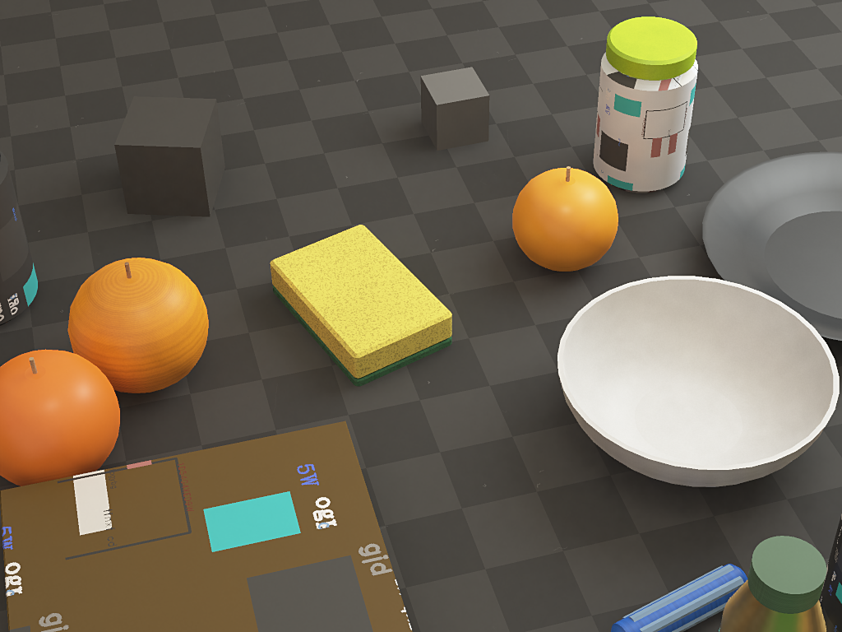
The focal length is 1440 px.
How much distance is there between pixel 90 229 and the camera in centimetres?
97.7

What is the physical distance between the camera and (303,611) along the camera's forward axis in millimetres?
699

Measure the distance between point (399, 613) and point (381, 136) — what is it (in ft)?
1.475

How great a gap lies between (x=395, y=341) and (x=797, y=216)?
302 millimetres

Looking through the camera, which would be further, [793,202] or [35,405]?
[793,202]

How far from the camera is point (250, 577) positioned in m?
0.715

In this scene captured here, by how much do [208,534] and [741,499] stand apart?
28.9 centimetres

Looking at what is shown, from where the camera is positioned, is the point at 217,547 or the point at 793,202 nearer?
the point at 217,547

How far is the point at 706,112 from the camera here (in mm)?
1070

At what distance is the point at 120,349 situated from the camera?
0.810m

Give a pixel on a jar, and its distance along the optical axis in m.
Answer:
(645,104), 0.942 m

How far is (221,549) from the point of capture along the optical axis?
2.389 ft

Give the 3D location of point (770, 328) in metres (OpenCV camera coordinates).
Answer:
(0.205, 0.007, 0.847)

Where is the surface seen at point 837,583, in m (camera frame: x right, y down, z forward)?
(0.196, 0.126, 0.679)

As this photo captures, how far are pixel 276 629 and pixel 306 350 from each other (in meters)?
0.233

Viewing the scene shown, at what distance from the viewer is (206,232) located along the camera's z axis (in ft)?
3.190

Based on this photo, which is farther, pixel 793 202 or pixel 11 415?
pixel 793 202

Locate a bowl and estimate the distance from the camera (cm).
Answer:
(696, 379), 85.5 cm

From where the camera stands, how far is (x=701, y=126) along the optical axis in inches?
41.59
